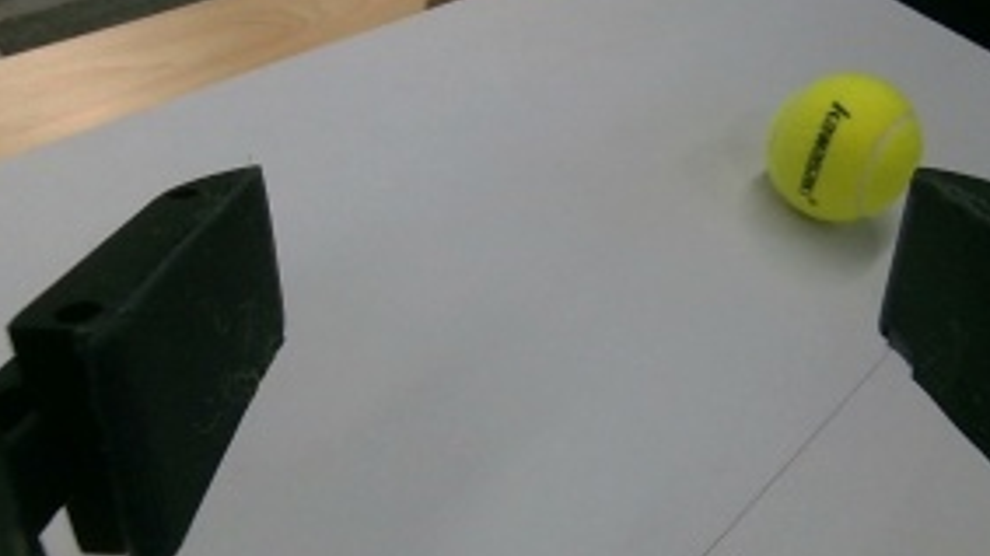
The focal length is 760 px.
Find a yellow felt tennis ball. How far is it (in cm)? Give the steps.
Location: (848, 127)
Endpoints: (771, 146), (921, 146)
Apparent size = 921 - 771 = 150 px
True size: about 6.2 cm
Depth = focal length * true size / apparent size = 760 * 6.2 / 150 = 31.4 cm
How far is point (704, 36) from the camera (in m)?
0.461
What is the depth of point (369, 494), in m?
0.243
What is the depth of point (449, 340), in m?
0.286
